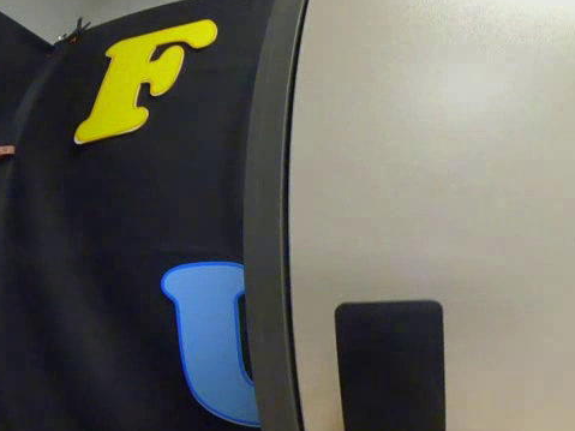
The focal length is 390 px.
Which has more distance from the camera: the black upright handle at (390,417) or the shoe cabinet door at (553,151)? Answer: the shoe cabinet door
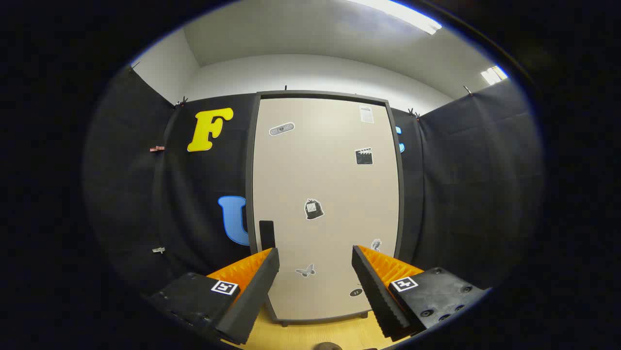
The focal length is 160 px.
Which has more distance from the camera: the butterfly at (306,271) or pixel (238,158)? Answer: pixel (238,158)
